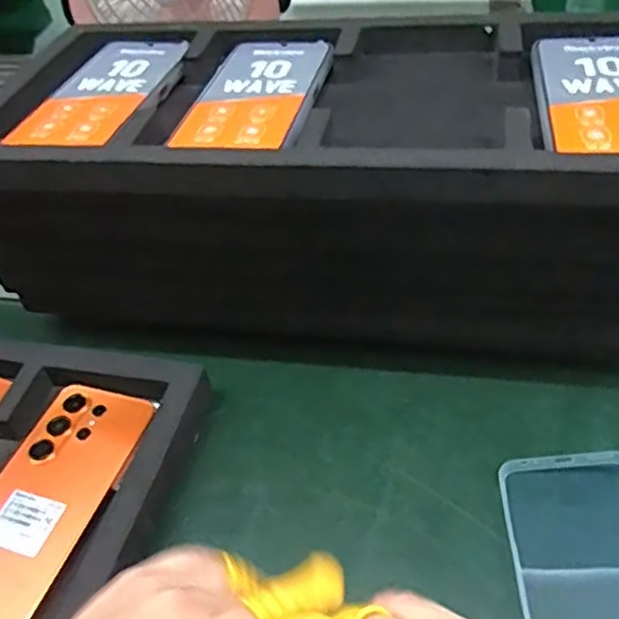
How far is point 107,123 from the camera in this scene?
446 mm

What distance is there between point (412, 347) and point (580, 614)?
0.694 ft

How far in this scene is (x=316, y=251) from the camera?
1.389 feet

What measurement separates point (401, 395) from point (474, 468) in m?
0.074

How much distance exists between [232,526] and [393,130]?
0.880 ft

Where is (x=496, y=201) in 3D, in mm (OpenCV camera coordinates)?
(101, -59, 361)

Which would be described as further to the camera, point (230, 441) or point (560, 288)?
point (230, 441)

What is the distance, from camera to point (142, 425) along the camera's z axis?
0.449 metres

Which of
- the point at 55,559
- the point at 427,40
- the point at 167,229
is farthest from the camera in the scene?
the point at 427,40

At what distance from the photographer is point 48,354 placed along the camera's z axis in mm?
491

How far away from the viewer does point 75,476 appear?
42.9 centimetres

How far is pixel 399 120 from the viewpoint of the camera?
1.421 ft

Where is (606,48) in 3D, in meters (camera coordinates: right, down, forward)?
(0.203, -0.178, 0.457)

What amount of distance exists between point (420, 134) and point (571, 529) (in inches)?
10.01

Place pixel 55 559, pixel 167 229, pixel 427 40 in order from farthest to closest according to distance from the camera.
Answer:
pixel 427 40, pixel 167 229, pixel 55 559

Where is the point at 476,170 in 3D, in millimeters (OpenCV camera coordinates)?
(87, -73, 349)

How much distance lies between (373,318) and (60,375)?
233mm

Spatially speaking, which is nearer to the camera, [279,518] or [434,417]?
[279,518]

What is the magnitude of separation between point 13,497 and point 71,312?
17.1 cm

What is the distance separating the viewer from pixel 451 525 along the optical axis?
396mm

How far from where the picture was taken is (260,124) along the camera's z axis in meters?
0.428

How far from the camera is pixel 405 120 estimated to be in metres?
0.431

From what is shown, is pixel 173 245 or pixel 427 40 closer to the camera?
pixel 173 245
